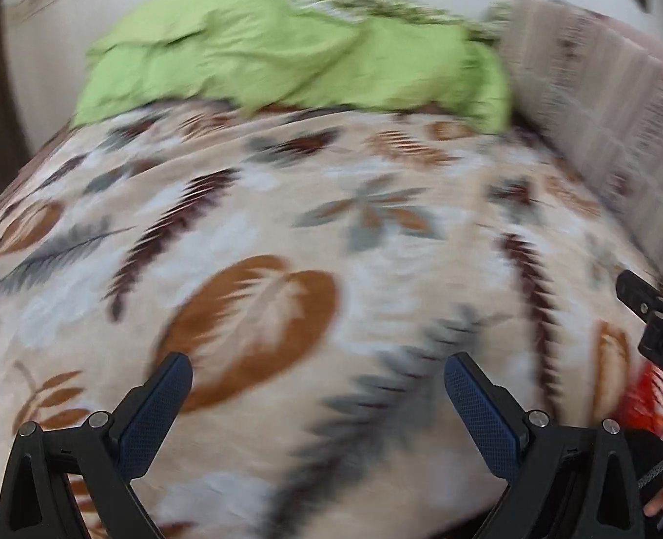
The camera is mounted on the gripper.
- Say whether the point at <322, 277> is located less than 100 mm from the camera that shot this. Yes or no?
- No.
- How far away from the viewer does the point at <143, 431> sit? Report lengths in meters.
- 0.064 m.
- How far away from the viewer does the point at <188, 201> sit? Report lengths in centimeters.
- 30.1 cm.
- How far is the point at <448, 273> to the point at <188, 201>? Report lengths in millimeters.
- 282 mm.
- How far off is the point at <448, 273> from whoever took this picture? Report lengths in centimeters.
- 26.6 cm.
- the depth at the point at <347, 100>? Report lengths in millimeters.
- 570 mm.
